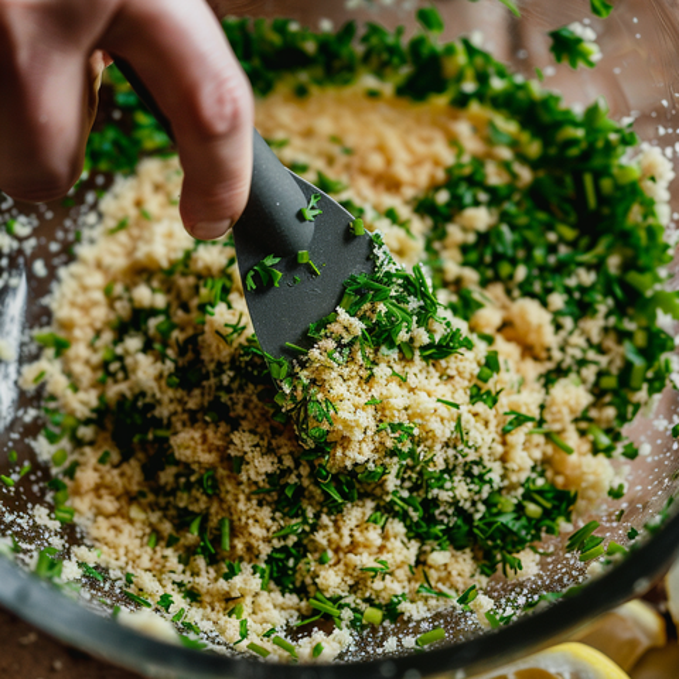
depth from camera for the black silicone spatula at (286, 246)
Measure in millimeters. Return JSON.
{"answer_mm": 330}
Between the black silicone spatula at (286, 246) and the point at (88, 474), how far is it in millimeters? Return JSON.
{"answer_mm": 105}
Where along the depth axis is the point at (55, 454), counting from the camera in millimeters? Return JSON.
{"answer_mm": 365}
For the log: distance between the point at (55, 454) and the point at (77, 82) in millimeters? Return JSON.
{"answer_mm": 143}
Depth ordering question: the point at (88, 474) in front of the point at (47, 103) relative to the camera? Return JSON.
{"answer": false}
Estimate the distance from the camera to the point at (77, 82). Measure in millimeters. Return JSON.
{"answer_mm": 276}
